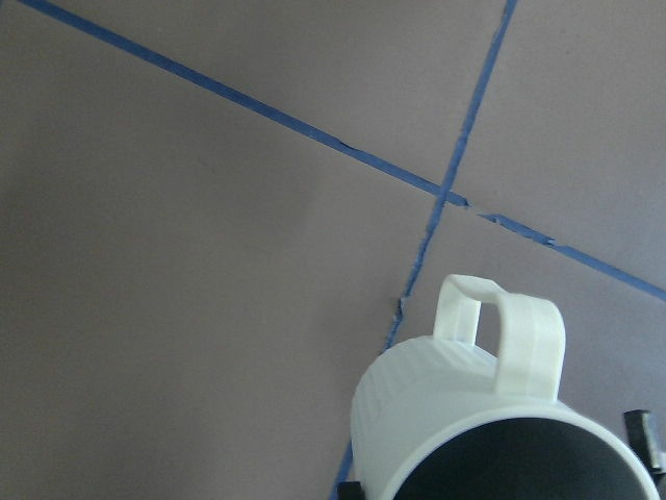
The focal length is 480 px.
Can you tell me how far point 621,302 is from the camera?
0.491 metres

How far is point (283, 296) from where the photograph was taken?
1.378 feet

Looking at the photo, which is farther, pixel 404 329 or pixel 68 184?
pixel 404 329

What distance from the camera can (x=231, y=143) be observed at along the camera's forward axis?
1.353ft

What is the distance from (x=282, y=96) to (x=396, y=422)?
32.7 cm

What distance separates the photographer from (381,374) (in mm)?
212

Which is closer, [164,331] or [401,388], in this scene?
[401,388]

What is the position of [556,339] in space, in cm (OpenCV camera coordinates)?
(8.2, 3.2, 17.9)

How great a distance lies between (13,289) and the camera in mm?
376

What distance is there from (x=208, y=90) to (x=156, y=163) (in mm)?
76

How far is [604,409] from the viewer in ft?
1.593

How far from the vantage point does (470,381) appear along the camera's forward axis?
7.24 inches

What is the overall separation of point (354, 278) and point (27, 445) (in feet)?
0.962

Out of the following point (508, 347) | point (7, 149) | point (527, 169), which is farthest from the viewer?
point (527, 169)

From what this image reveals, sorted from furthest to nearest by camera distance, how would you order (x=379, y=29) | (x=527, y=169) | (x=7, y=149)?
(x=527, y=169) > (x=379, y=29) > (x=7, y=149)

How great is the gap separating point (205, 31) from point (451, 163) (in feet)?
0.806

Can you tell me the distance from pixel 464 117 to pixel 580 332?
9.51 inches

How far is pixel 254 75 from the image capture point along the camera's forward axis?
417 millimetres

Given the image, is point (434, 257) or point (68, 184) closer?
point (68, 184)

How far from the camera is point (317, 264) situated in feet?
1.400

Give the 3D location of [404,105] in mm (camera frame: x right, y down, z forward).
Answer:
(65, -135, 445)

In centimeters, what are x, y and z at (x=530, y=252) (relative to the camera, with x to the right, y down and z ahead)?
(19.1, 0.0, 47.0)

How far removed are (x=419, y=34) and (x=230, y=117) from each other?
192 millimetres
